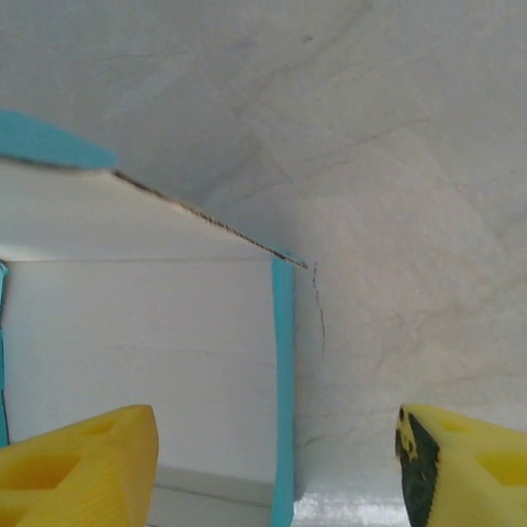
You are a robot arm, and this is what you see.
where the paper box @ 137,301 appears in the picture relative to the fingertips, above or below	above
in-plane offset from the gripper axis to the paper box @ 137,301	3.0 inches left and 2.1 inches down
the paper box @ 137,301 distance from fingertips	6.7 inches
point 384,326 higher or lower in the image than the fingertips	higher
